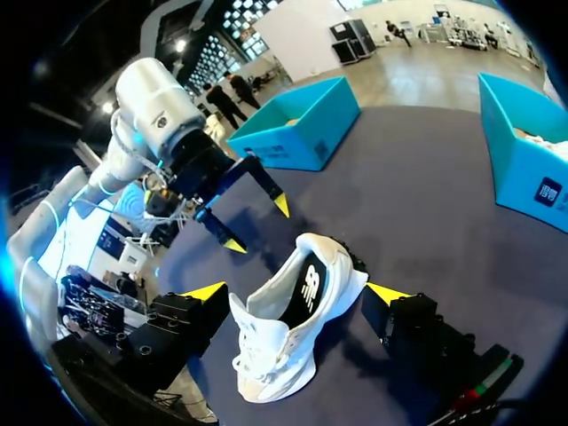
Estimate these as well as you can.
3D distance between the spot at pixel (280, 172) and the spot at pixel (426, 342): 55 centimeters
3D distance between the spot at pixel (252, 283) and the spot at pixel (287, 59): 614 centimeters
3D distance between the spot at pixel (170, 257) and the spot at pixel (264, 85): 691 centimeters
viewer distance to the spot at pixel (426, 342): 5 centimeters
